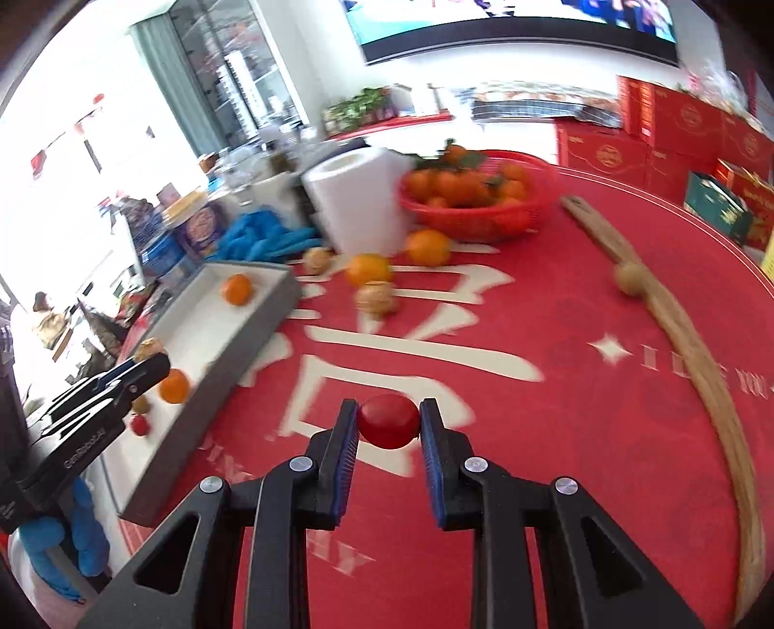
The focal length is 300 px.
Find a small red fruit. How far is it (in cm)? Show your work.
Position in the image: (387, 420)
Endpoints: (380, 394), (398, 448)
Size in pixels = √((398 - 380)² + (448 - 394)²) = 57 px
Real size ≈ 2.3 cm
Depth = focal length × real size / size in pixels = 300 × 2.3 / 57 = 12.1 cm
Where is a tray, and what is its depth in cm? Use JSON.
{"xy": [251, 333], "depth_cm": 23.8}
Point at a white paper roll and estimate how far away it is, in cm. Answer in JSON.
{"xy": [358, 199], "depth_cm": 24.0}
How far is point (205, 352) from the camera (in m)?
0.275
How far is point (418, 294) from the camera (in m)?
0.240
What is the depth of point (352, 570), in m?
0.120
